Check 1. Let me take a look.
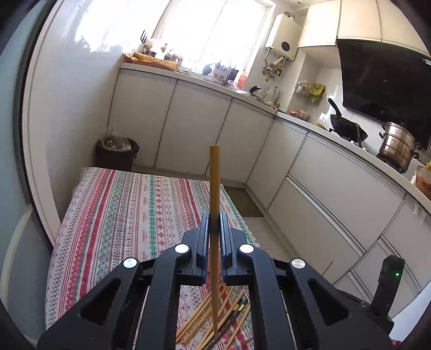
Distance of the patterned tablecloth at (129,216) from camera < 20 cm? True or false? false
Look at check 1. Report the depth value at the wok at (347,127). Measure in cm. 76.8 cm
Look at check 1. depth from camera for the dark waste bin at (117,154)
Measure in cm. 85.1 cm
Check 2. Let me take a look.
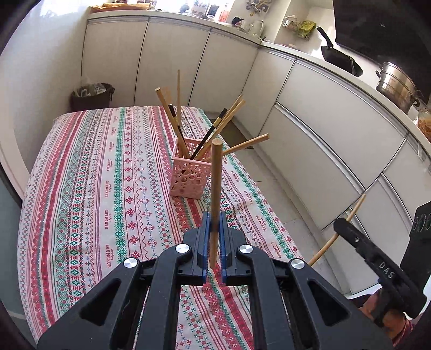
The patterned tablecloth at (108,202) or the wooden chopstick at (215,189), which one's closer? the wooden chopstick
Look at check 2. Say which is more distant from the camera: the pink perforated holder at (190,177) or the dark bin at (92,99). the dark bin
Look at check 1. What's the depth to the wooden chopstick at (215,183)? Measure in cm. 10.8 cm
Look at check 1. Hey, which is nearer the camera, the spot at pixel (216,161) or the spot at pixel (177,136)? the spot at pixel (216,161)
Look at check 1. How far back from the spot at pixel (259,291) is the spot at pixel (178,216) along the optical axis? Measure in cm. 47.6 cm
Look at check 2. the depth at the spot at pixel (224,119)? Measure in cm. 31.0 cm
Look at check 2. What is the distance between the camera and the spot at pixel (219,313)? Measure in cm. 19.7 cm
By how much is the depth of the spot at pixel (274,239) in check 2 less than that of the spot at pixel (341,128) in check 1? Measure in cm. 49.3 cm
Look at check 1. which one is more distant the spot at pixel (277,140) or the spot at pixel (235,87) the spot at pixel (235,87)
